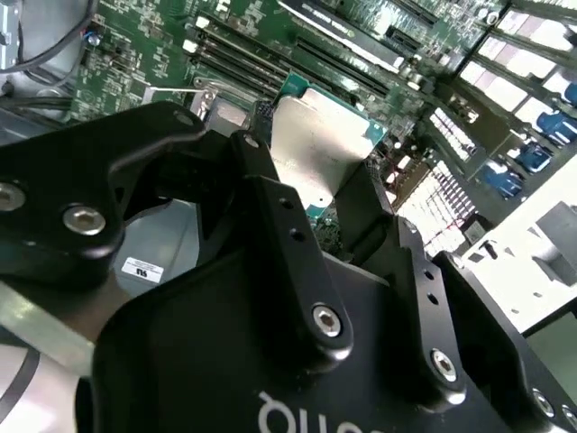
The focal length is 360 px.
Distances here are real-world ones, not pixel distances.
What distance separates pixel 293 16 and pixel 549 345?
2.067m

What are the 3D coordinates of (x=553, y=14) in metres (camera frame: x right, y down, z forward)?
(0.169, -0.127, 0.224)

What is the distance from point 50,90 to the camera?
32.7cm

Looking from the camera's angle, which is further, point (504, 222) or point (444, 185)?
point (444, 185)

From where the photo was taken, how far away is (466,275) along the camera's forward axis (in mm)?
118

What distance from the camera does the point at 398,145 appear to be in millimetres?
335

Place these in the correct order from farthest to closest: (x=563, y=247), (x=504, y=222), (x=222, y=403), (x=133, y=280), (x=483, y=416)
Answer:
(x=563, y=247) > (x=133, y=280) > (x=504, y=222) > (x=483, y=416) > (x=222, y=403)

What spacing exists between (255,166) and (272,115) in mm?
43

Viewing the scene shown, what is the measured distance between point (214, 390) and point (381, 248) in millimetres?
82

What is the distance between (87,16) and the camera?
268mm

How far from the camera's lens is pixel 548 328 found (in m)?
1.734

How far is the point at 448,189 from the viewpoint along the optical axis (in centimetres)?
28.2

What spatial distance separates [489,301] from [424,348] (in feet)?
0.152

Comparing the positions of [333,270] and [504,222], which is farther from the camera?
[504,222]

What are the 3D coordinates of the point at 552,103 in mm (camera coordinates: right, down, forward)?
(153, -64, 203)

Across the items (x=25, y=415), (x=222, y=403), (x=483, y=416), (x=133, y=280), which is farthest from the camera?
(x=25, y=415)

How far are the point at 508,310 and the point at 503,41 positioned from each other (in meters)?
0.405

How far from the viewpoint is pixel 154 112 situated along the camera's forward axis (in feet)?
0.340

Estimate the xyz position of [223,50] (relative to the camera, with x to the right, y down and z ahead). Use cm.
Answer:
(-5.1, -13.3, 28.9)

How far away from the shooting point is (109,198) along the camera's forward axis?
0.071m

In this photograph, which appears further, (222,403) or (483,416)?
(483,416)

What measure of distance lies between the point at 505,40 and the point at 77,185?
30.1 centimetres

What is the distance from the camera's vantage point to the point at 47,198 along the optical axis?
64 millimetres
